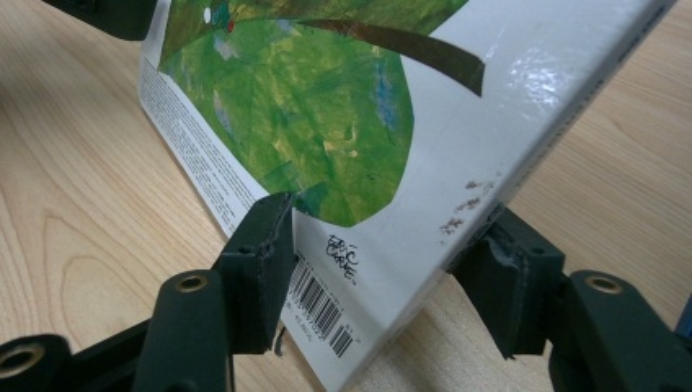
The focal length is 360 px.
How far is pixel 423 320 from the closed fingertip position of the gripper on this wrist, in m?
0.047

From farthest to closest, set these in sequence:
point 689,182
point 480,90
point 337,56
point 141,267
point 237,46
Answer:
point 689,182 → point 141,267 → point 237,46 → point 337,56 → point 480,90

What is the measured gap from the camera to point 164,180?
0.545ft

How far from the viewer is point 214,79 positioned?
133 mm

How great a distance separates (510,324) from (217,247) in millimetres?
114

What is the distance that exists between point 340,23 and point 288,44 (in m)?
0.019

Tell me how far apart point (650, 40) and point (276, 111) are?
0.850ft

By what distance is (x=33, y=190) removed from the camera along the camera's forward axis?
0.163 meters

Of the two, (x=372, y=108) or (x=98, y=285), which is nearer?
(x=372, y=108)

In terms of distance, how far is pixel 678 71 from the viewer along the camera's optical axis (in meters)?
0.207

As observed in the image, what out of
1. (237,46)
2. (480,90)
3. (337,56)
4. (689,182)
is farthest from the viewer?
(689,182)

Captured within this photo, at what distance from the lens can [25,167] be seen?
0.561ft

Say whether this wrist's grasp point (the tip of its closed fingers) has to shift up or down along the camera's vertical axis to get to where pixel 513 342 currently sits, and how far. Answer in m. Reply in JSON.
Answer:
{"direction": "down", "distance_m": 0.023}

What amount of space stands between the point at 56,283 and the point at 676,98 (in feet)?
1.027

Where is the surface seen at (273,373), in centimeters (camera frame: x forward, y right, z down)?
(12.0, -2.4, 6.0)

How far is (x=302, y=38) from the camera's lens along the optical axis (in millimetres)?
92

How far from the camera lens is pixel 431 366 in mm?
121

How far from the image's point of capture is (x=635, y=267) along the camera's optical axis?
140 millimetres

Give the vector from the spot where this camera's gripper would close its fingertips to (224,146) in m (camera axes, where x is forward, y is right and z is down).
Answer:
(0.017, -0.053, -0.025)

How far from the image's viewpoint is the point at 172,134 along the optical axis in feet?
0.551

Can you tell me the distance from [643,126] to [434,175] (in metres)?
0.181

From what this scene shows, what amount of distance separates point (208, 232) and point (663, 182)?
0.207m

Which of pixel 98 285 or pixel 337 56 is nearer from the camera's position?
pixel 337 56

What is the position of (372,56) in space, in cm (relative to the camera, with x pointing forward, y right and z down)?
(7.8, 0.6, -3.1)

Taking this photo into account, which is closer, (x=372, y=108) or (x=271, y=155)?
(x=372, y=108)

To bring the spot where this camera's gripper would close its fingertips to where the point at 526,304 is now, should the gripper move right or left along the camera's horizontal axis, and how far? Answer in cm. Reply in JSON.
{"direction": "right", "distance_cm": 2.7}

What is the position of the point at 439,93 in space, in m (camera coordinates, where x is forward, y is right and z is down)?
(0.068, 0.018, -0.020)
